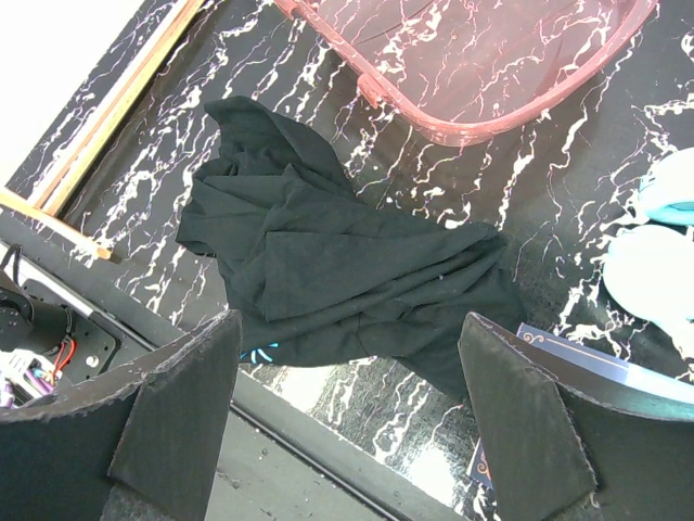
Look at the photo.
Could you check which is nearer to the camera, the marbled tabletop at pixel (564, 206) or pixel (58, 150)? The marbled tabletop at pixel (564, 206).
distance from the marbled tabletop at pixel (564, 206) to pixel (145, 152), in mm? 575 millimeters.
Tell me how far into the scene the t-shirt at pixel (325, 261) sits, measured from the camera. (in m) 0.427 meters.
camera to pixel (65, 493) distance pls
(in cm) 6.2 centimeters.
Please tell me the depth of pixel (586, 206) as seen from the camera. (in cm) 44.9 centimeters.
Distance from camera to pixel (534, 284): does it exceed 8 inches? Yes.
